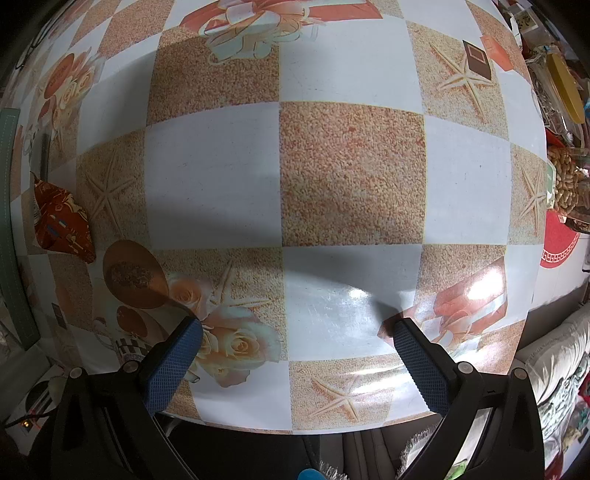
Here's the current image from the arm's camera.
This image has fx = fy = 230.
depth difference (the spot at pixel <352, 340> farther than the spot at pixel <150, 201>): 0.9in
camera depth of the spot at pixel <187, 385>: 5.9in
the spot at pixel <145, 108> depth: 3.7in
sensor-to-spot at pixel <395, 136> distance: 4.0in
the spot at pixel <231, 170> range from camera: 4.3in
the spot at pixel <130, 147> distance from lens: 4.1in
